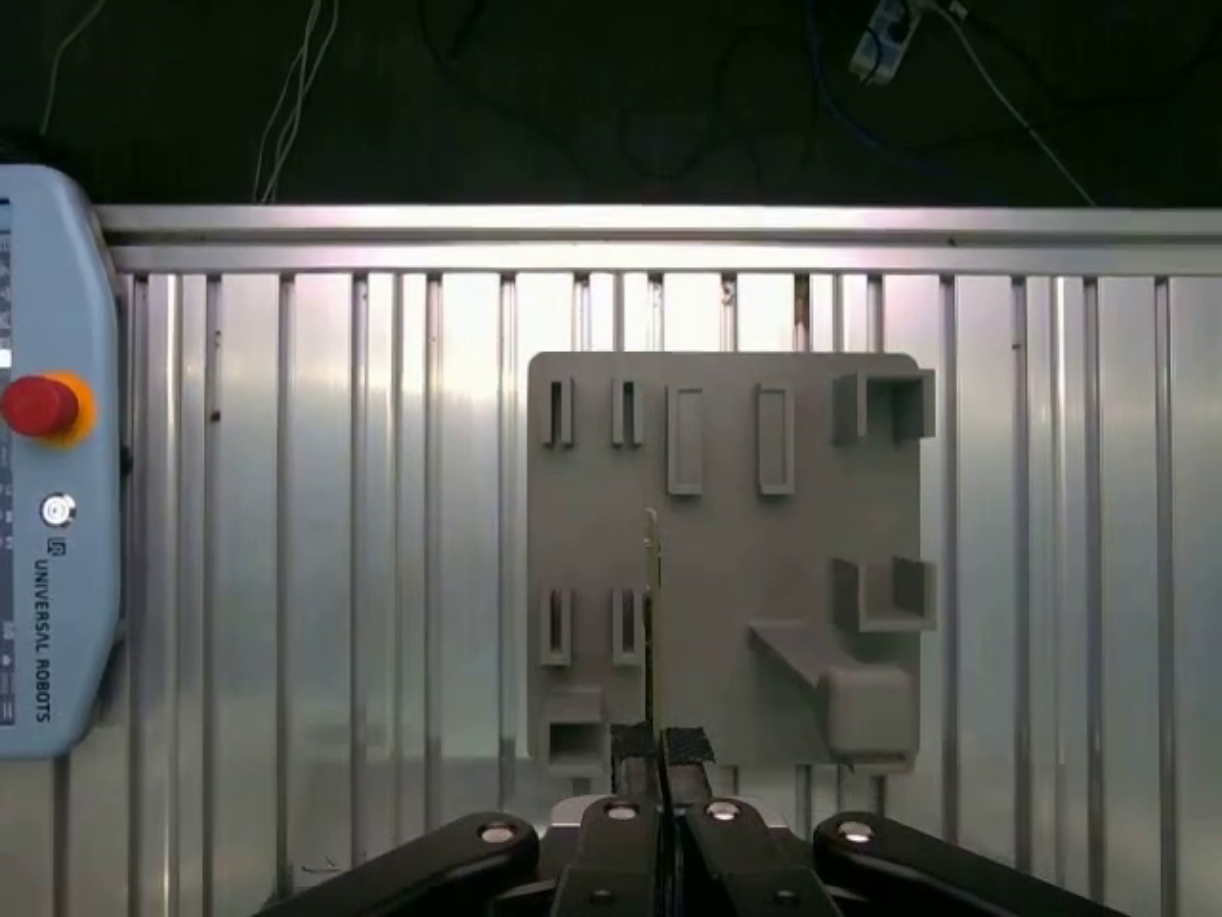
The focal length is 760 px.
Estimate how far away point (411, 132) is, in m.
1.247
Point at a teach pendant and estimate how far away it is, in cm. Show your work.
Position in the image: (48, 480)
Edge pixels: (61, 172), (61, 753)
Size in the image = 753 - 172 = 581 px
Actual size ≈ 28.9 cm
Distance = focal length · actual size / size in the image = 760 · 28.9 / 581 = 37.8 cm
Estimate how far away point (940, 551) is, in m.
0.407
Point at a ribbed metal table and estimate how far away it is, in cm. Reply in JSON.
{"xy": [346, 575], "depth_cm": 40.4}
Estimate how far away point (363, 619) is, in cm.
40.4
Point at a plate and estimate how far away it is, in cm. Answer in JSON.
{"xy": [726, 554], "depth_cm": 39.8}
